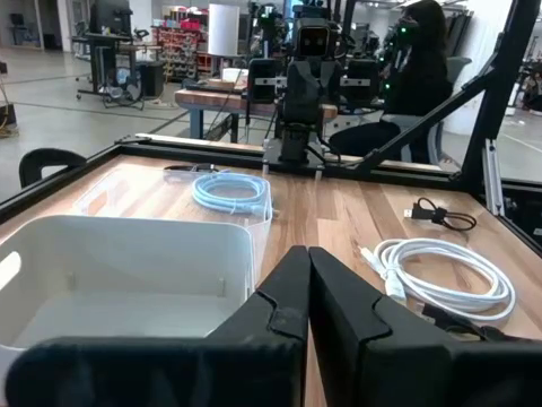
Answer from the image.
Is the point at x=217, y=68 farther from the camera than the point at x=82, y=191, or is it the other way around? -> point at x=217, y=68
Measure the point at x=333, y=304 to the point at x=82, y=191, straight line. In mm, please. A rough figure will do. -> 600
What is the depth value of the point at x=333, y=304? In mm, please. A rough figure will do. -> 73
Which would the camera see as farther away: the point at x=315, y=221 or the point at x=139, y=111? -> point at x=139, y=111
